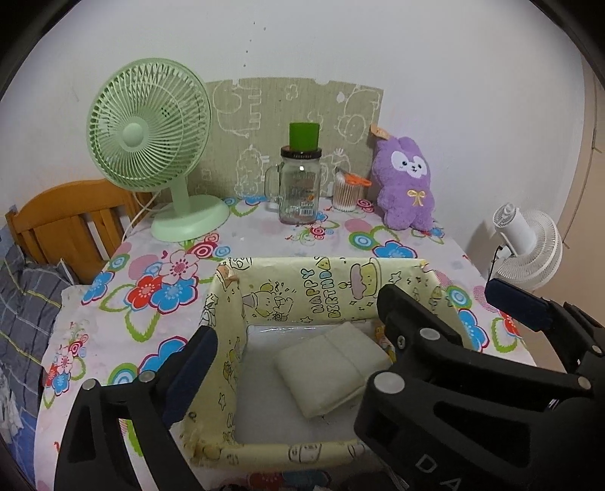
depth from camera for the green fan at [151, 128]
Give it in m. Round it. Estimated at 0.21 metres.
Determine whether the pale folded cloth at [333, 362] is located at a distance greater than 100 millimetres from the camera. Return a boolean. True
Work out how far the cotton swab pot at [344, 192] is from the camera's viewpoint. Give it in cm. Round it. 46 centimetres.
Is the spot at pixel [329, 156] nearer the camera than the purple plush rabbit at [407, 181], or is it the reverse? The purple plush rabbit at [407, 181] is nearer the lens.
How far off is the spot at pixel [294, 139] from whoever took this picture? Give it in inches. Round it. Close to 14 inches.
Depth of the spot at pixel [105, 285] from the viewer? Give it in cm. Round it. I'd say 28 centimetres.
